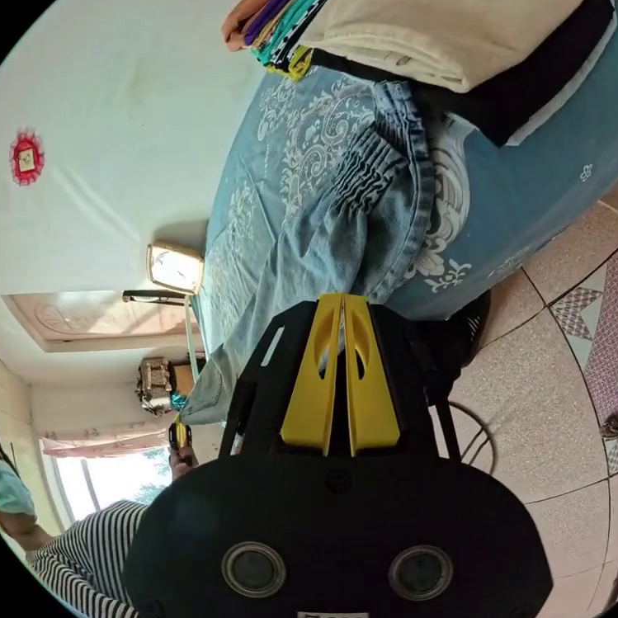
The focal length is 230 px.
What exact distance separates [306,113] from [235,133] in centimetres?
64.9

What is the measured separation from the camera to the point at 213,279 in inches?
42.93

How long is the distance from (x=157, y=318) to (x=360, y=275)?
227.5 centimetres

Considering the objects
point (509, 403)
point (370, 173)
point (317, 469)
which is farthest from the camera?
point (509, 403)

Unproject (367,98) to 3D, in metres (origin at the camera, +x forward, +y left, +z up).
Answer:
(0.239, -0.072, 0.298)

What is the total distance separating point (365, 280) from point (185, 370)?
2.90 m

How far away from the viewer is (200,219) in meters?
1.17

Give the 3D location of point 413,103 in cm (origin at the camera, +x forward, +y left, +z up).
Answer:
(14.8, -9.0, 19.1)

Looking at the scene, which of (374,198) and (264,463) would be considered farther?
(374,198)

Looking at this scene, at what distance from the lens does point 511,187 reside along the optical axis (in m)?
0.14

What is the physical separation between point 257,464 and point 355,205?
10.28 inches

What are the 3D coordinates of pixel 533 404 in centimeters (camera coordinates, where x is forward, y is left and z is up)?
(43.6, -64.6, -29.3)

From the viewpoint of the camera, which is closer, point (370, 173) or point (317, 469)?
point (317, 469)

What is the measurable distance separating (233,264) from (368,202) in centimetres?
63.9

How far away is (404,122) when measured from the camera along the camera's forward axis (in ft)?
0.56

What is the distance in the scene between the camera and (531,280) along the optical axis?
443 mm

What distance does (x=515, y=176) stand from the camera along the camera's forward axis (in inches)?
5.09

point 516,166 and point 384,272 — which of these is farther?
point 384,272

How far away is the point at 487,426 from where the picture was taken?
0.56m

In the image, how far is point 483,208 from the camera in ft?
0.53

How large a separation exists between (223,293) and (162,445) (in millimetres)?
2859

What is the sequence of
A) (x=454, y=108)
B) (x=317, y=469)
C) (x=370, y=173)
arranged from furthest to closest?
(x=370, y=173)
(x=454, y=108)
(x=317, y=469)

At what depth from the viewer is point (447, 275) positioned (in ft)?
0.73
